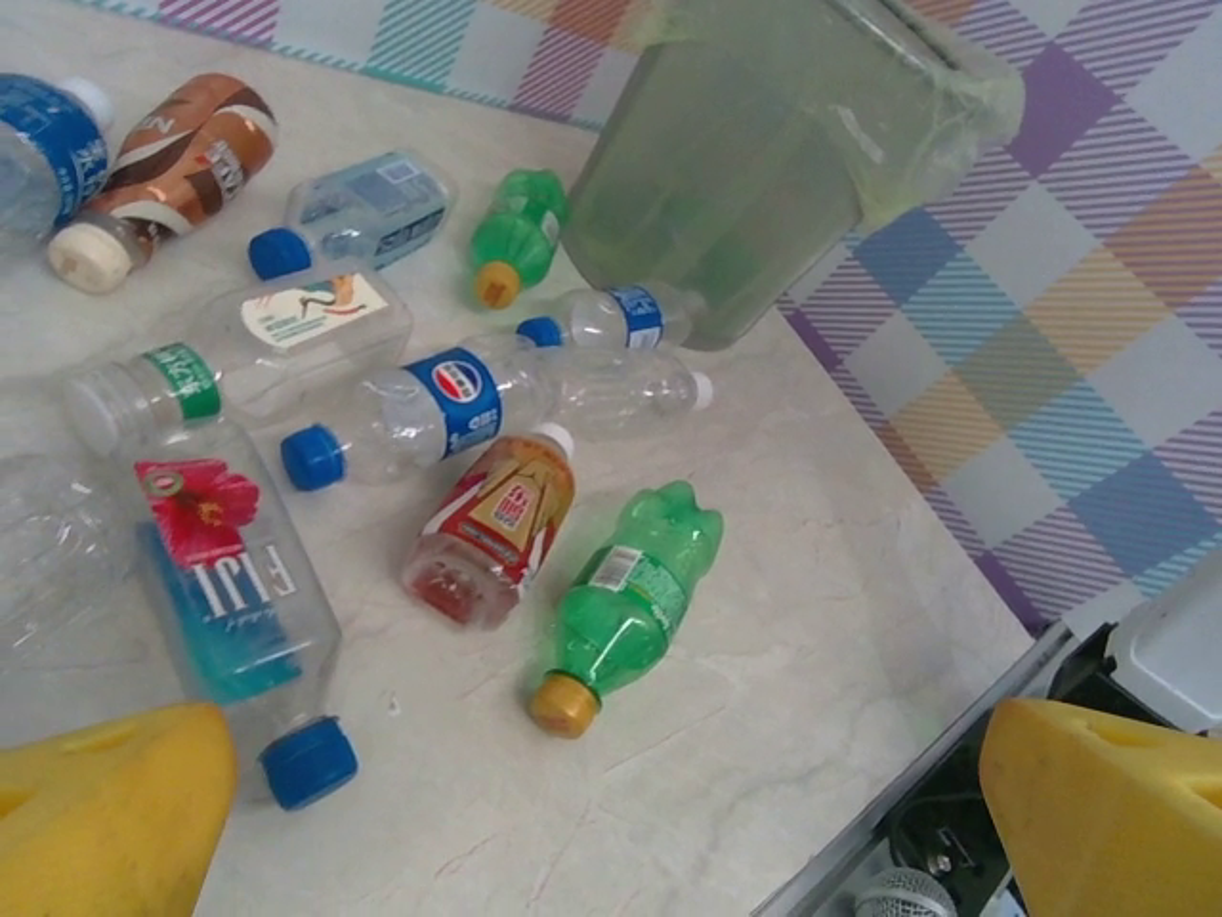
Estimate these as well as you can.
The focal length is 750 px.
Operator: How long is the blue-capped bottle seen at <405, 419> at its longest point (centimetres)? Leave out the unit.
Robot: 15.3
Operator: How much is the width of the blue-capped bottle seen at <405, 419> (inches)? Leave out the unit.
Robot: 2.0
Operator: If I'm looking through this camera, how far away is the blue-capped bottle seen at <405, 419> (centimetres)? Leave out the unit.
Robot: 38.2
